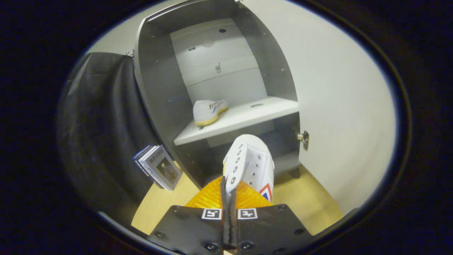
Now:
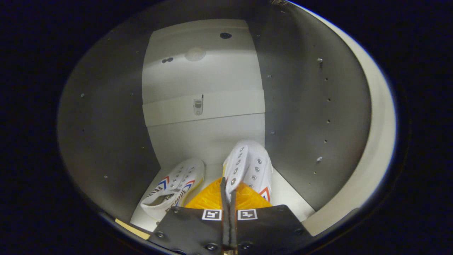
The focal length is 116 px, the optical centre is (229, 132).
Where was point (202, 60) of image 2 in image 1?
[213, 46]
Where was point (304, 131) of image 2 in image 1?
[273, 63]
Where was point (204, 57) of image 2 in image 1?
[214, 44]
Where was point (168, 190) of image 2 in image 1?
[209, 107]
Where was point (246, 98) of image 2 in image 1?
[245, 61]
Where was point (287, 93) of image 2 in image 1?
[262, 51]
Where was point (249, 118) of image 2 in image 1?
[250, 71]
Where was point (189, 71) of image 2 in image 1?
[208, 52]
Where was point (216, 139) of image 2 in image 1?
[233, 86]
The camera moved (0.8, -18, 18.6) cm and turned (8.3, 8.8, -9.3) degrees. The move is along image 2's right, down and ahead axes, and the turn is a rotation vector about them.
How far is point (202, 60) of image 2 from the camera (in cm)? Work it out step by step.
Match in image 1: (213, 46)
Lens distortion: too large to triangulate
Estimated depth ~ 25.1 cm
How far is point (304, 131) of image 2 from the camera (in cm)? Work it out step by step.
Match in image 1: (273, 63)
Lens distortion: too large to triangulate
Estimated depth ~ 15.5 cm
